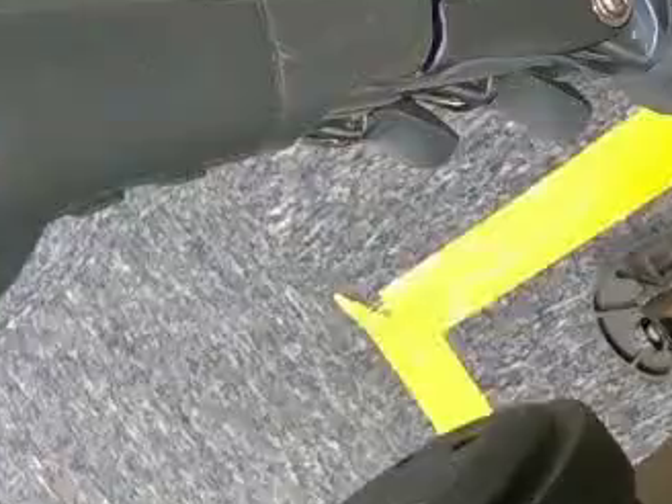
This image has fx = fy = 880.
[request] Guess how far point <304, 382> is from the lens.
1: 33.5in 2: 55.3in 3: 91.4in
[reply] 1
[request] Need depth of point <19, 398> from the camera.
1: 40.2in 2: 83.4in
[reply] 1
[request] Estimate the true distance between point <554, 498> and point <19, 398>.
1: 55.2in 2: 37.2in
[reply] 2
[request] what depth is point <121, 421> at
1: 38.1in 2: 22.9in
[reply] 1
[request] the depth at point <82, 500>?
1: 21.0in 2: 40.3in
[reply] 2
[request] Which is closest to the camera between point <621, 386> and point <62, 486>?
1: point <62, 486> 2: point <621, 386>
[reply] 2
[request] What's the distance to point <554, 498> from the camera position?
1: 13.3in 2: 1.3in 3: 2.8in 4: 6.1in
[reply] 4
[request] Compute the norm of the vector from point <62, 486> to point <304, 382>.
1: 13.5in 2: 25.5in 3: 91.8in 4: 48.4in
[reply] 1
